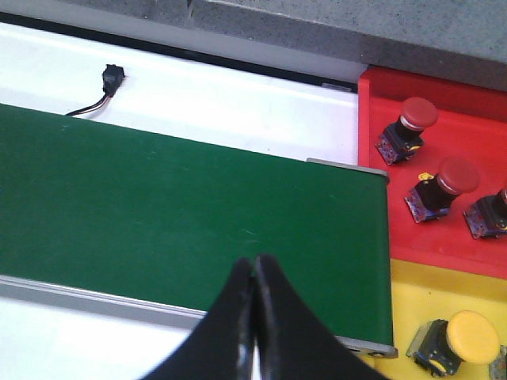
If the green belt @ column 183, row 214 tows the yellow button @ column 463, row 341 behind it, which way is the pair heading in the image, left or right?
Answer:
left
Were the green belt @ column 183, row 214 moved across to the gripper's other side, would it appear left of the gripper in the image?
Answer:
no
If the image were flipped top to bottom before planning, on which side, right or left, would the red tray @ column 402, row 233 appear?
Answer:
right
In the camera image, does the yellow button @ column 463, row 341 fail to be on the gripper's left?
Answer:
yes
